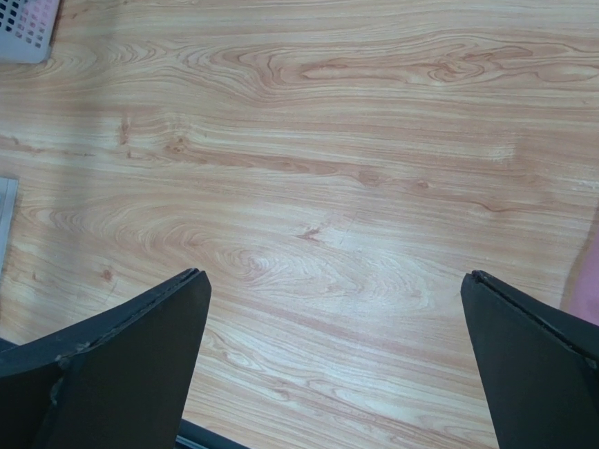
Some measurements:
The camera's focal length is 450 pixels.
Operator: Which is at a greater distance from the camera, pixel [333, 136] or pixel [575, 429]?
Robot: pixel [333, 136]
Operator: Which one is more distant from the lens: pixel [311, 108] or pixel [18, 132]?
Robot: pixel [18, 132]
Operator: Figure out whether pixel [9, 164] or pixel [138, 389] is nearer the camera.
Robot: pixel [138, 389]
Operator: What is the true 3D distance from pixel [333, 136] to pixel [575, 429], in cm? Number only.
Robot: 35.8
